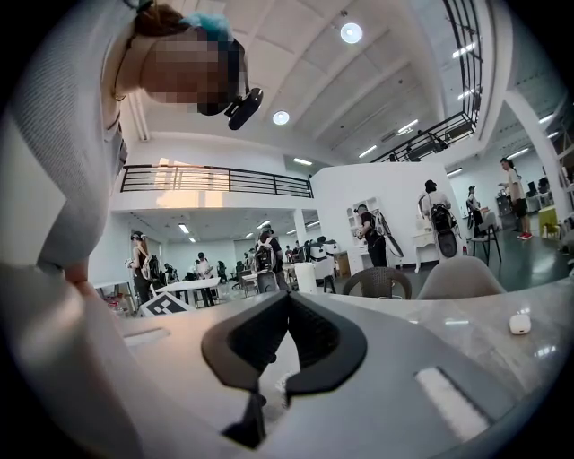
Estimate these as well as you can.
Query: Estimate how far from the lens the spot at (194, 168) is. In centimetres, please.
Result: 312.9 centimetres
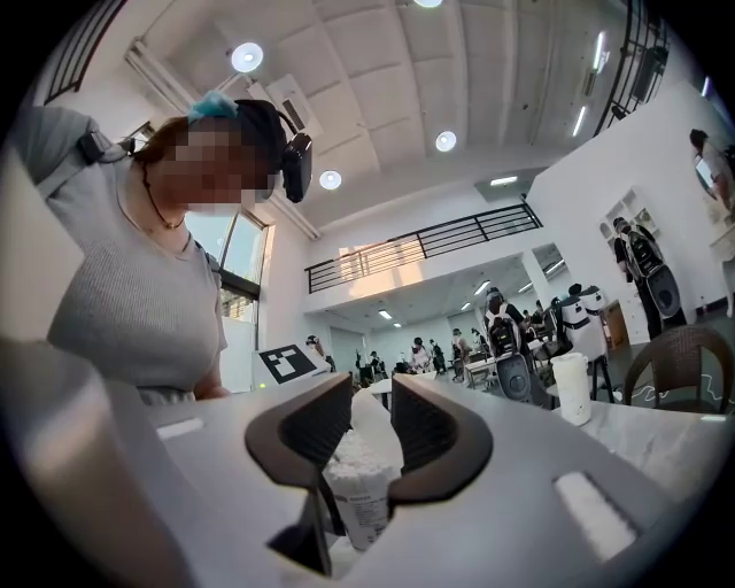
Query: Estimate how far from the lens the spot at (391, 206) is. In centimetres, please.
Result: 449.5 centimetres
